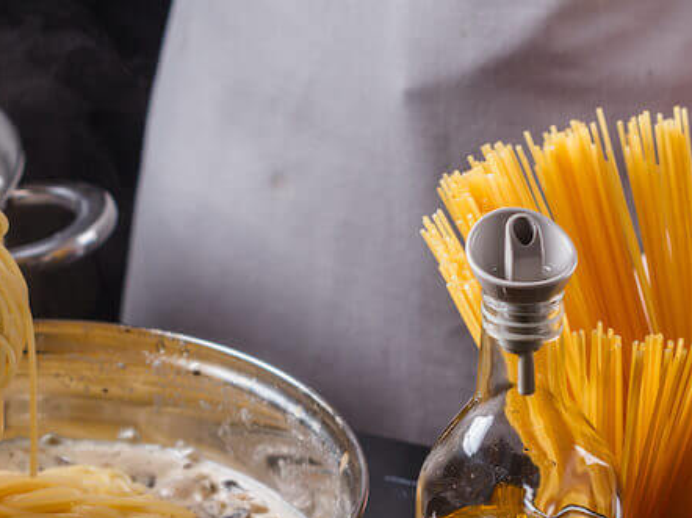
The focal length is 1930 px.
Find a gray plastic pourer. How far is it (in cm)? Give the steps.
Position in the image: (522, 280)
Edge pixels: (515, 208), (529, 393)
Span in the image = sqrt((529 - 515)^2 + (393 - 208)^2) = 186 px
Actual span ≈ 5.3 cm
Depth = focal length * actual span / span in the image = 1930 * 5.3 / 186 = 55.0 cm
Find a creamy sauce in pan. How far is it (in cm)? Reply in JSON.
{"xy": [169, 473], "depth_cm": 85.0}
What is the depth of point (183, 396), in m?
0.845
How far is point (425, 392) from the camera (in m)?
1.021
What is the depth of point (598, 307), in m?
0.642
